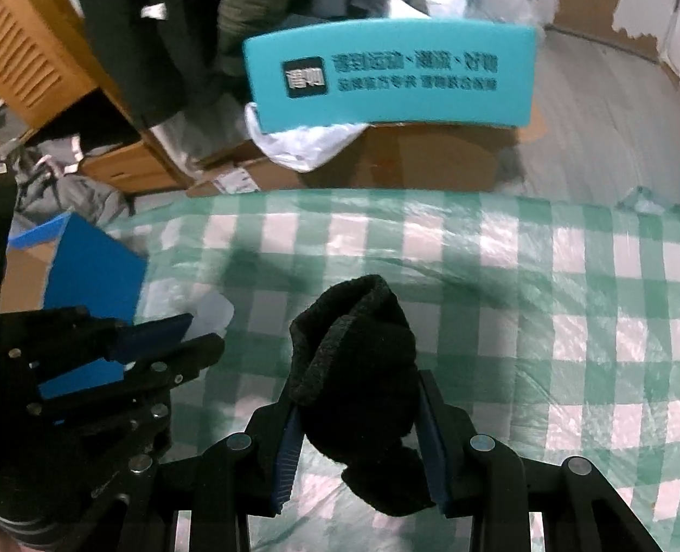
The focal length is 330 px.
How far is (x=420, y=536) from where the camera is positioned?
178mm

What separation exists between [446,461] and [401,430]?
0.033 meters

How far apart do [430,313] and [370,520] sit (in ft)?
0.527

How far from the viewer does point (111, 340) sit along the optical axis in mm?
135

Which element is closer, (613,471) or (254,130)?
(613,471)

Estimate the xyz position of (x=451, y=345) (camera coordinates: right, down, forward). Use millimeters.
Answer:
(80, 50, 228)

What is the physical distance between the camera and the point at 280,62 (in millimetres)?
335

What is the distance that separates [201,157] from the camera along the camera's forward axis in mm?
711

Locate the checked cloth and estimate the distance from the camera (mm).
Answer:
(591,326), 200 mm

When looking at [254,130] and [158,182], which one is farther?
[158,182]

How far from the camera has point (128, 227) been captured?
0.336m

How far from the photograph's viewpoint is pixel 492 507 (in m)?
0.048

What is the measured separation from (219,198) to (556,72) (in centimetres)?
114.3

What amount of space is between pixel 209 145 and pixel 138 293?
525 mm

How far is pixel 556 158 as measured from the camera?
2.170ft

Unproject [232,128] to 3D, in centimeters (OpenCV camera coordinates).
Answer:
(-26.0, -35.4, 71.8)

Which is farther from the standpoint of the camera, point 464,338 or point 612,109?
point 612,109

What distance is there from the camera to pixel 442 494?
0.203ft

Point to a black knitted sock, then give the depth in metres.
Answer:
(358, 358), 0.097 metres
